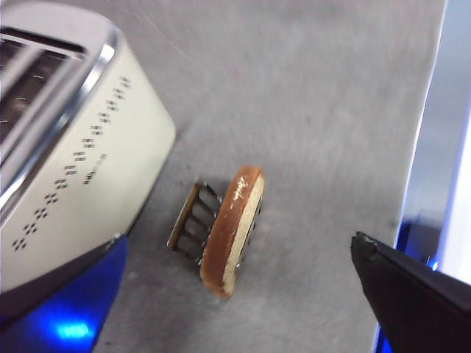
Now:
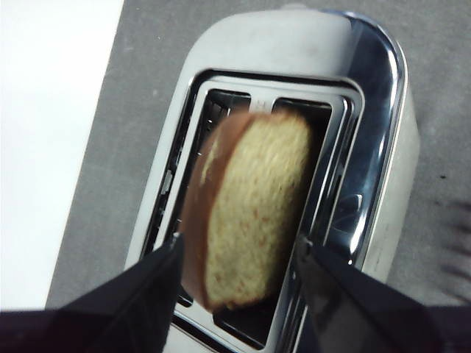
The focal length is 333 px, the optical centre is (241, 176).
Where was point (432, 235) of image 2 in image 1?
[173, 205]
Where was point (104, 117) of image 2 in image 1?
out of view
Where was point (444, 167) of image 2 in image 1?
[191, 160]
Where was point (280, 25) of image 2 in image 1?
[58, 11]
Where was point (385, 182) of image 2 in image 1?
[87, 105]
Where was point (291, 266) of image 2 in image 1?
on the gripper
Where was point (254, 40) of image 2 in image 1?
[40, 16]
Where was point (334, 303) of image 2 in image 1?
on the gripper
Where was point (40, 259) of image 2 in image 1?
out of view
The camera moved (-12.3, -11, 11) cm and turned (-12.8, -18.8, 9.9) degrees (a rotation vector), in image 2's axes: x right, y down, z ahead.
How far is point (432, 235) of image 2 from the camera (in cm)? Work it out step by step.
Match in image 1: (173, 205)
Lens distortion: small
Without the rotation = (173, 205) rotated by (12.8, 18.8, -9.9) degrees = (283, 132)
Parallax in x = 283 - 432 = -149 px
Pixels from centre = 283 - 241 = 42 px
Depth = (focal length * move right - pixels from centre * move ahead) / parallax = (333 * (-12.3) - 42 * 11) / (-149) = (-4095.9 - 462) / (-149) = -4557.9 / (-149) = 30.6 cm
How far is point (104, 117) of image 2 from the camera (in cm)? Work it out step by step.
Match in image 1: out of view, so can't triangulate
Depth by eye ≈ 56.7 cm
